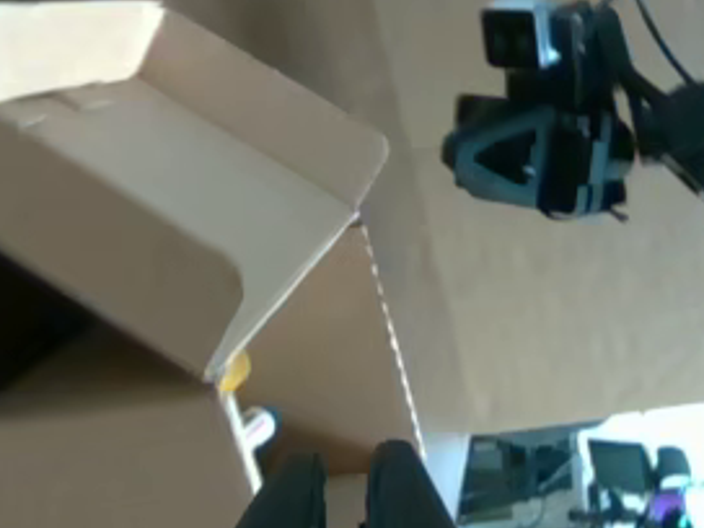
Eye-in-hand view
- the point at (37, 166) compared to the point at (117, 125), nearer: point at (37, 166)
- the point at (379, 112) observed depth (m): 0.97
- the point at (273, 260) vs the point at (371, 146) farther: point at (371, 146)
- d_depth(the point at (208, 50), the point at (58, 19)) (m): 0.08
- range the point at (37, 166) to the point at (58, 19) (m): 0.12
